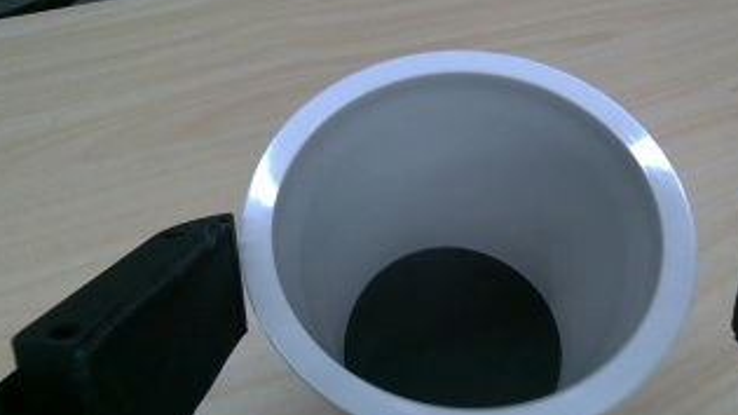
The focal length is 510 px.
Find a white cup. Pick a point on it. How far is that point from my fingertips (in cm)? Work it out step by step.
Where the fingertips would meet: pixel (491, 235), depth ~ 11.2 cm
White cup: pixel (460, 148), depth ~ 13.5 cm
Ahead = object depth - fingertip depth = 13.5 - 11.2 = 2.3 cm
Right of the fingertips ~ -0.6 cm
Down from the fingertips ~ -2.2 cm
Distance = sqrt(ahead**2 + right**2 + down**2) = sqrt(2.3**2 + (-0.6)**2 + (-2.2)**2) = 3.2 cm
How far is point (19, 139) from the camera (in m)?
0.223
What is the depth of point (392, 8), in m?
0.275
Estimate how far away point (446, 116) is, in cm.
12.8
